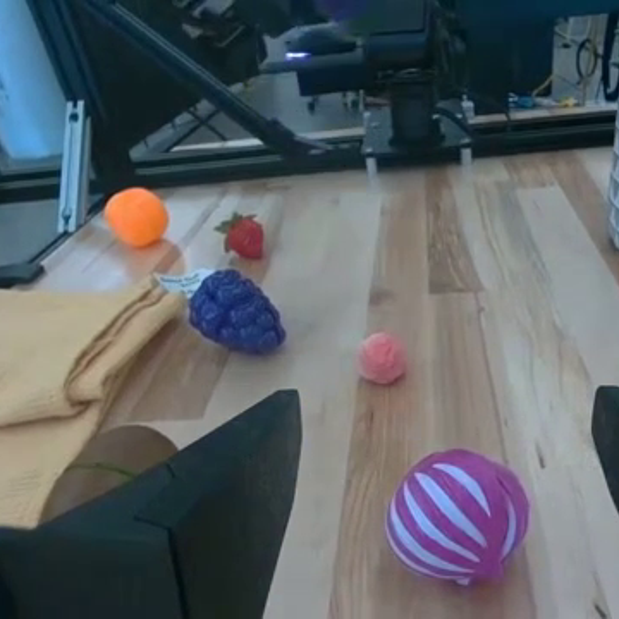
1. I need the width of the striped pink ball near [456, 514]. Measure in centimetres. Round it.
Approximately 5 cm.
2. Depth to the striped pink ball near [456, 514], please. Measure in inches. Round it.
Approximately 8 in.
